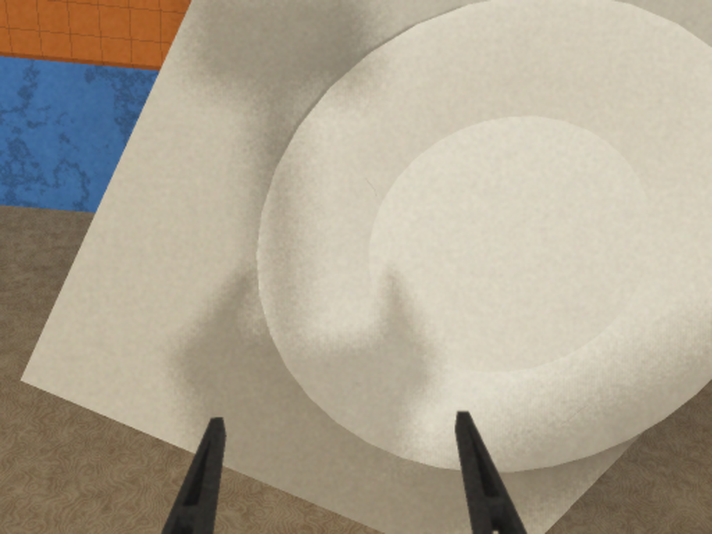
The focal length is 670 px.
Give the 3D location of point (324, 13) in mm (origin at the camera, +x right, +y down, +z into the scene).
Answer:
(-11, -86, 227)

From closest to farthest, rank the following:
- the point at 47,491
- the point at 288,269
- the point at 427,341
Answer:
the point at 288,269
the point at 427,341
the point at 47,491

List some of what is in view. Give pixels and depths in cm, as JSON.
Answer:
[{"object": "plate", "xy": [501, 234], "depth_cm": 25.9}]

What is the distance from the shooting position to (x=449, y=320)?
0.906 ft

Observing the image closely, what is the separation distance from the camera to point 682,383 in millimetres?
275

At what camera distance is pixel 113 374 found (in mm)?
290

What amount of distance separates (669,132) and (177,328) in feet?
0.67

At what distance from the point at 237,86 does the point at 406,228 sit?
0.08 meters

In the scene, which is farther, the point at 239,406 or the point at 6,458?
the point at 6,458

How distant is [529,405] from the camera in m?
0.29

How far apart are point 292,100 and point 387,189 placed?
4.7cm

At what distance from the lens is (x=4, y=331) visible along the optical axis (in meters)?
0.69

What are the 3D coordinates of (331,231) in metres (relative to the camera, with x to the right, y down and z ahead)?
(-0.009, -0.013, 0.251)

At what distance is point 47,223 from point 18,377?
36.6cm

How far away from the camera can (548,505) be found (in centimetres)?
32.8

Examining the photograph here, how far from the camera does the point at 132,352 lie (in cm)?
28.6

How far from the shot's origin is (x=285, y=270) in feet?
0.82

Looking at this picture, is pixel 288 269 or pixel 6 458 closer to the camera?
pixel 288 269
